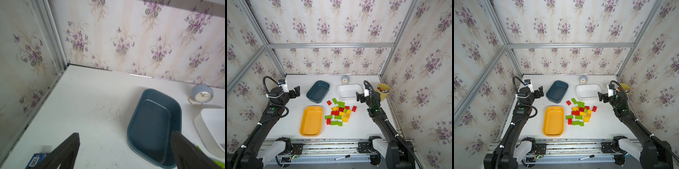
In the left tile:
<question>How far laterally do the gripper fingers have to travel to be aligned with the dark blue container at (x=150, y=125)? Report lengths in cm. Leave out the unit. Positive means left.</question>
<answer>-10.0</answer>
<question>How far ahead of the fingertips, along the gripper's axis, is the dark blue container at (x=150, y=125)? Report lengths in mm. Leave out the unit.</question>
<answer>201</answer>
